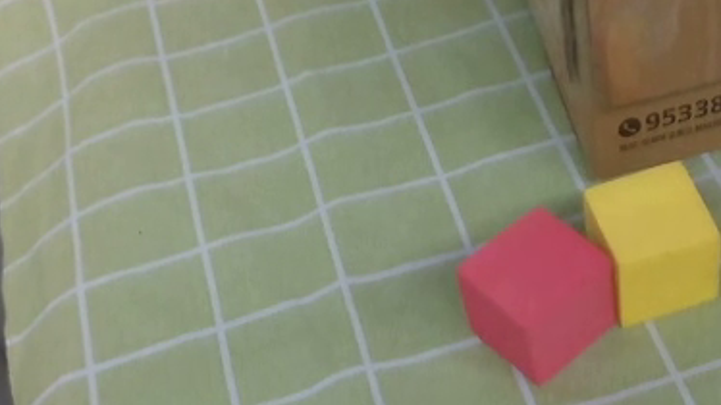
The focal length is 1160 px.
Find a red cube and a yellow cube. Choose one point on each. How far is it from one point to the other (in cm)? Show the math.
Red cube: at (536, 296), depth ≈ 38.9 cm
Yellow cube: at (652, 242), depth ≈ 39.6 cm
Difference in the image plane ≈ 4.4 cm
Depth difference = 39.6 − 38.9 = 0.7 cm
Distance = √(difference in the image plane² + depth difference²) = √(4.4² + 0.7²) = 4.5 cm
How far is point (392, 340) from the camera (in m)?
0.433
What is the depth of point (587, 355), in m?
0.417
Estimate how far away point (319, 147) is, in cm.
50.4
